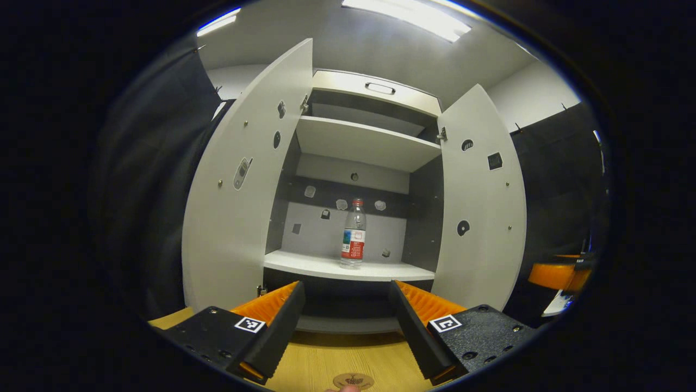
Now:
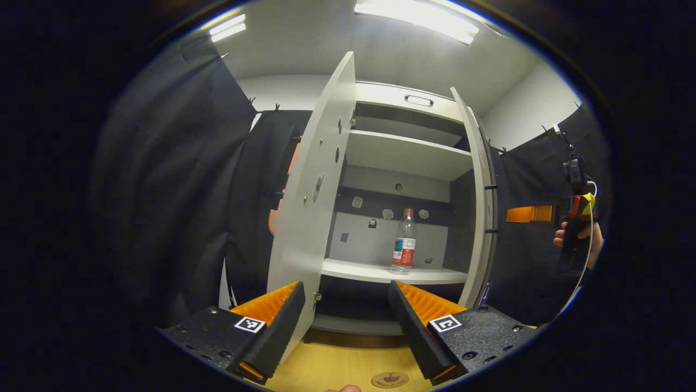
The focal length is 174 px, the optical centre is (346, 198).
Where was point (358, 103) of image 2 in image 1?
[314, 90]
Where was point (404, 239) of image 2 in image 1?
[352, 231]
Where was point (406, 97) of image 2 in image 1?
[367, 84]
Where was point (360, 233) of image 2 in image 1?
[312, 224]
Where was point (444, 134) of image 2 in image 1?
[406, 124]
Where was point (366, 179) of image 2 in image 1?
[320, 169]
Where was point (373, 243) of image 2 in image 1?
[326, 234]
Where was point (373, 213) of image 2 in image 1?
[326, 204]
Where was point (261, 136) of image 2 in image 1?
hidden
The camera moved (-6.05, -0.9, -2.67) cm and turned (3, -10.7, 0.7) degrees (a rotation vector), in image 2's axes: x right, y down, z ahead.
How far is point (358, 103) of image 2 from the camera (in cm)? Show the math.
Match in image 1: (314, 90)
Lens distortion: too large to triangulate
Depth by eye ≈ 52.8 cm
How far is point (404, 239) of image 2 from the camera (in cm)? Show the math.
Match in image 1: (352, 231)
Lens distortion: too large to triangulate
Depth by eye ≈ 46.7 cm
